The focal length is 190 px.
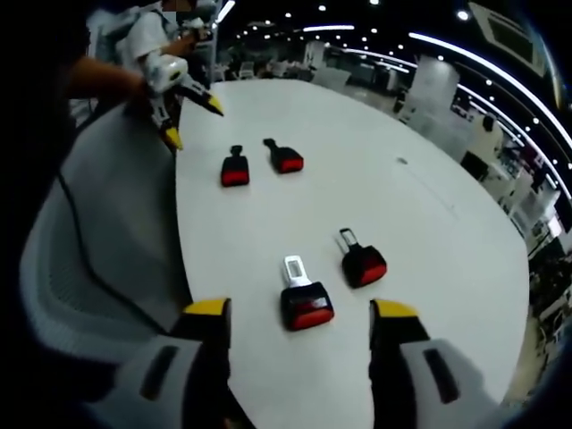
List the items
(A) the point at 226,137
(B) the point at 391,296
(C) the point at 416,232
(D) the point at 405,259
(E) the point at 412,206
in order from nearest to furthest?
1. (B) the point at 391,296
2. (D) the point at 405,259
3. (C) the point at 416,232
4. (E) the point at 412,206
5. (A) the point at 226,137

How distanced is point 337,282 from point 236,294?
12.5 centimetres

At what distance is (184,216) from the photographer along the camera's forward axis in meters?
0.264

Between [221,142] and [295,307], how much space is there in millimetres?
425

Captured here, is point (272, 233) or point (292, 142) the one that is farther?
point (292, 142)

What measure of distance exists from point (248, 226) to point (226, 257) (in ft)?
0.192

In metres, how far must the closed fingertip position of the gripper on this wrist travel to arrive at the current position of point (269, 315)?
0.084

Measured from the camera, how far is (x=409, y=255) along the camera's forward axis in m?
0.269

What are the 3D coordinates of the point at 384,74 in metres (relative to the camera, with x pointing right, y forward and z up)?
(2.208, 3.096, 3.427)

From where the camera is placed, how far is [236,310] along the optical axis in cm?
18.8

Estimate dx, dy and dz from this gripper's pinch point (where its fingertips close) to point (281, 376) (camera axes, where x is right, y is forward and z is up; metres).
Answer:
(-0.015, 0.018, -0.100)

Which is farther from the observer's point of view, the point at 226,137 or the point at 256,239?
the point at 226,137

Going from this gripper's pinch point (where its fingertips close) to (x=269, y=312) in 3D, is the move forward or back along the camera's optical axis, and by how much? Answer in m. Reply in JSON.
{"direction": "forward", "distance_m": 0.067}

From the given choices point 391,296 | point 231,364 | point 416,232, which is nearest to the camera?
point 231,364

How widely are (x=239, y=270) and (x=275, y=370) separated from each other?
0.418 ft

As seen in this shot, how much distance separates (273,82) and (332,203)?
1477 mm

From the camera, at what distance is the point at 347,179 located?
38.3cm

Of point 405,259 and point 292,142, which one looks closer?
point 405,259

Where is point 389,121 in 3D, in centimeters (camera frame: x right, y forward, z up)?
(54.8, 86.0, 54.5)

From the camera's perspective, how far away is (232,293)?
0.201 m

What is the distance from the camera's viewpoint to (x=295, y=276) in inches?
8.78

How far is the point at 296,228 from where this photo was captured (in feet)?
0.912

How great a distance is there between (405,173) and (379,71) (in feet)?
15.410

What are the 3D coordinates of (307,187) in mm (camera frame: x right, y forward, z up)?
(28, 345, 59)

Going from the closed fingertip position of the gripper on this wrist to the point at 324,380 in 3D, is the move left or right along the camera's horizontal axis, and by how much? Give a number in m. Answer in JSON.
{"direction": "right", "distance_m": 0.031}

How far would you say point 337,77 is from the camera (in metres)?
1.289

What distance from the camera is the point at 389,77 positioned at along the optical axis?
120.44 inches
